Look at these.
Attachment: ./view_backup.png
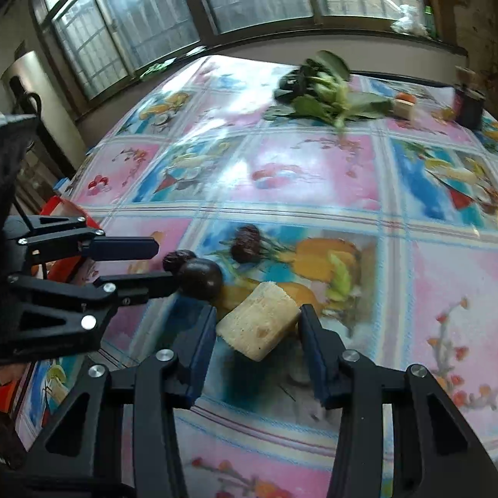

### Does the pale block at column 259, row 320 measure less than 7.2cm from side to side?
yes

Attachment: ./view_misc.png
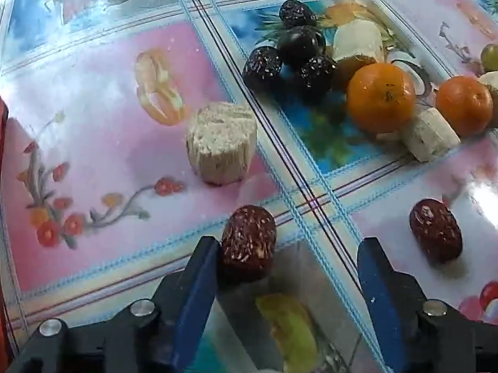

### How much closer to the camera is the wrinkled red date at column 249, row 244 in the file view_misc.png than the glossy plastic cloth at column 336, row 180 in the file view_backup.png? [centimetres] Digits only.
7.4

